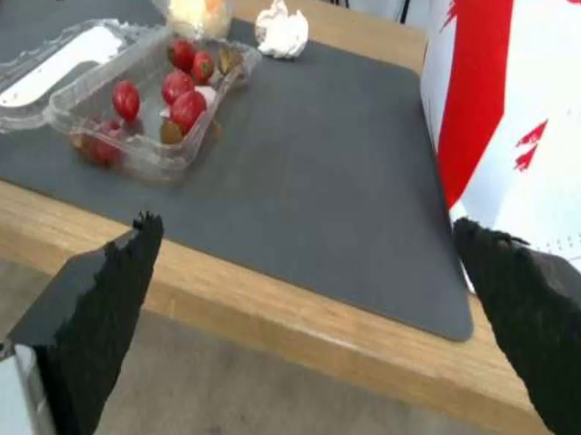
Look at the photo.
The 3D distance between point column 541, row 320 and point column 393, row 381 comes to 13 cm.
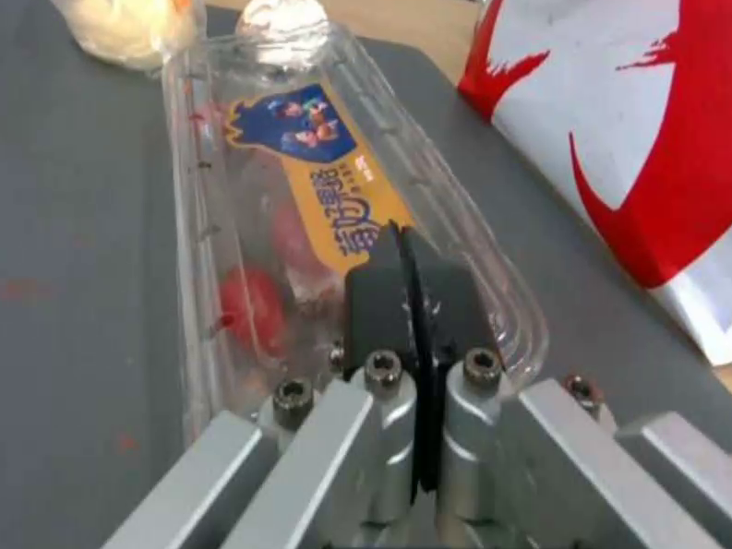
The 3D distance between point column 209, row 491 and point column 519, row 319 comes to 21 cm.
